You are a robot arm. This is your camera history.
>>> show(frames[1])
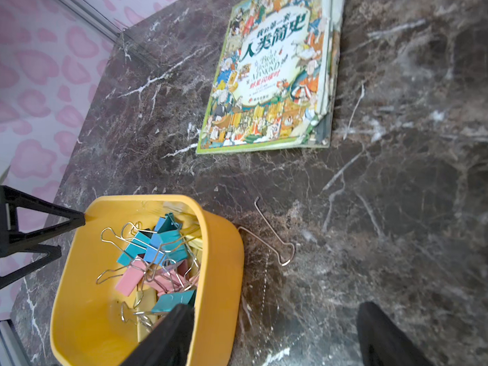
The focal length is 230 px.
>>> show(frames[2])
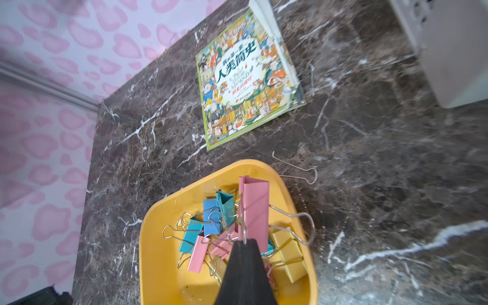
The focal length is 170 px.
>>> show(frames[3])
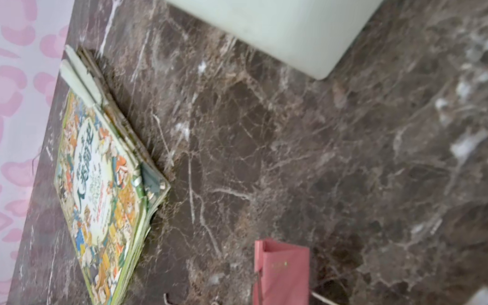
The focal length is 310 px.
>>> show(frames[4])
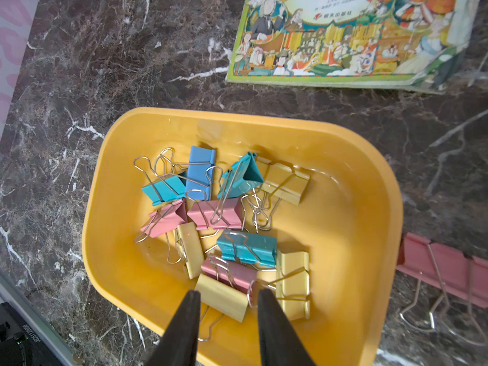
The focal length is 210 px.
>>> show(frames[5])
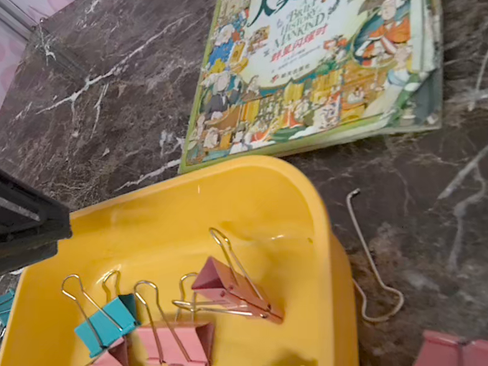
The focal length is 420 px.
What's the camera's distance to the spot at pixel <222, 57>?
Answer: 0.373 m
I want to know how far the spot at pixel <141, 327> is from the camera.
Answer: 0.267 m
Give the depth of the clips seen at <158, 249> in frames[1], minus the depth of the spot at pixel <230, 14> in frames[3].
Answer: 0.176 m
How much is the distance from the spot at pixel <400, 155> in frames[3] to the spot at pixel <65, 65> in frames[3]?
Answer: 0.364 m
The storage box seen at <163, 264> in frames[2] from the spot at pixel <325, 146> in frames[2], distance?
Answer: 0.295 m
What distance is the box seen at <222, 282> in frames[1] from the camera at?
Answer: 0.191 m
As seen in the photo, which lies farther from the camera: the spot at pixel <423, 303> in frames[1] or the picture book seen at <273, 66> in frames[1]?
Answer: the picture book seen at <273, 66> in frames[1]
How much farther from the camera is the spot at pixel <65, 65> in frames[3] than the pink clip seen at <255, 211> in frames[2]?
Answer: 0.270 m
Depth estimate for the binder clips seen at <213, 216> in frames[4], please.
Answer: 0.205 m
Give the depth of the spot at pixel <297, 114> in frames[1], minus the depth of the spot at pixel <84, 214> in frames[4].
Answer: -0.061 m
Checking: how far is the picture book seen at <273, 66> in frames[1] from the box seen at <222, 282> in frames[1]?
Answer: 0.227 m
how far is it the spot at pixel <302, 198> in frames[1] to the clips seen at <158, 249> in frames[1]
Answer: 0.177 m
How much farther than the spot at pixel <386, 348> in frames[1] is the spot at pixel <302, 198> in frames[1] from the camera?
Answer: 0.145 m
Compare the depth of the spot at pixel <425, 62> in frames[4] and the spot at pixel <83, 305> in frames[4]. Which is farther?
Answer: the spot at pixel <83, 305> in frames[4]
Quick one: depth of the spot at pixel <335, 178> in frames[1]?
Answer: 0.196 m
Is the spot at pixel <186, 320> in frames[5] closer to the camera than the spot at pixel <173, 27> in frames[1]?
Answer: yep
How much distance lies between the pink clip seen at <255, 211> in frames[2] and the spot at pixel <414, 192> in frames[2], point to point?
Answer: 0.191 m
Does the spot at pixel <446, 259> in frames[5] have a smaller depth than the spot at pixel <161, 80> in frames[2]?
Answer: yep
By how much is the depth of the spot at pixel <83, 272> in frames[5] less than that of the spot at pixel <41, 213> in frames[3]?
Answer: 0.174 m
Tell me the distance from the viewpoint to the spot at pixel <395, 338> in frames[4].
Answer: 0.167 m
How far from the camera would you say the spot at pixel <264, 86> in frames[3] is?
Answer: 0.181 m
